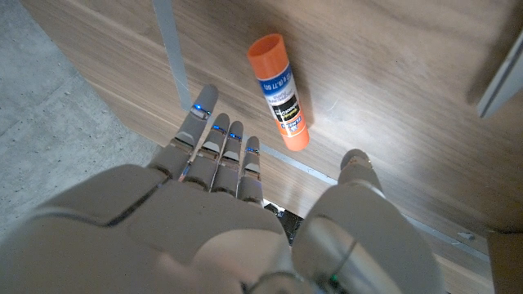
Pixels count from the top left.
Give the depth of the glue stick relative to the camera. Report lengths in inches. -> Roughly 5.4 inches.
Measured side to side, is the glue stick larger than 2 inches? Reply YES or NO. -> NO
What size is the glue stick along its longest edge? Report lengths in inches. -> 4.0 inches, roughly.
